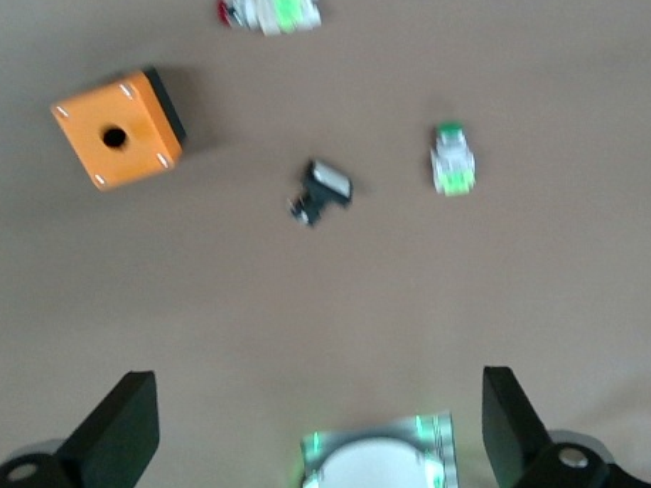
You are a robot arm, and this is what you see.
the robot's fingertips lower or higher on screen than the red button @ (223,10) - lower
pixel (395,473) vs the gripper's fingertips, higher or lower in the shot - lower
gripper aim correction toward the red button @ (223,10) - 10.4cm to the left; 17.0cm up
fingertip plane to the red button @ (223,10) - 31.6cm
